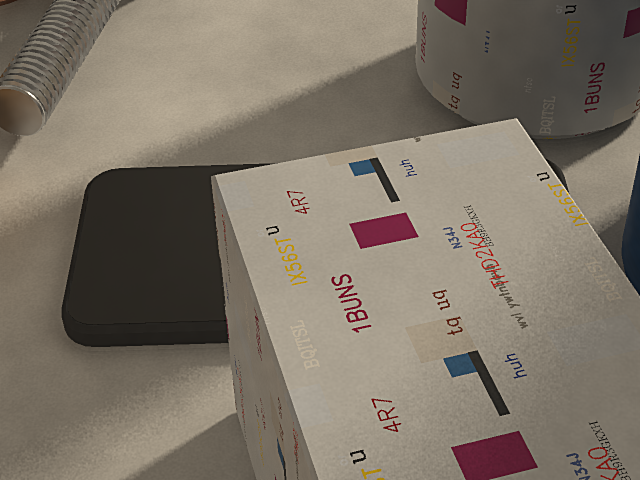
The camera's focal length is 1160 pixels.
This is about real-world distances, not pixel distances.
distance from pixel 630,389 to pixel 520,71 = 17.5 cm
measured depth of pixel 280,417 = 21.0 cm
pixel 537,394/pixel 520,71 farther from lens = pixel 520,71
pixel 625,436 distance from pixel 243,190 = 9.2 cm
